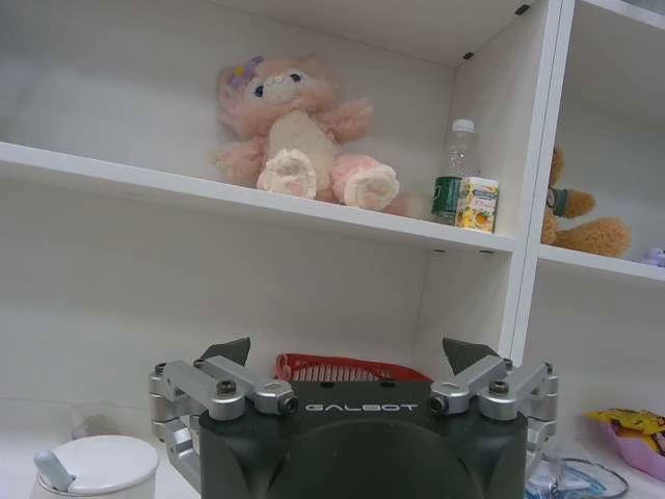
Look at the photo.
<question>Can you tell how far the point at 293,44 is from the camera?</question>
<answer>68.4 centimeters</answer>
<question>does the point at 476,305 sit further than 40 centimeters away from the lens</question>
<answer>Yes</answer>
<question>distance from the point at 646,209 to the point at 329,37?</question>
<answer>74.5 centimeters</answer>
<question>I need to know: is the point at 124,362 over 26 centimeters from the camera?</question>
<answer>Yes</answer>
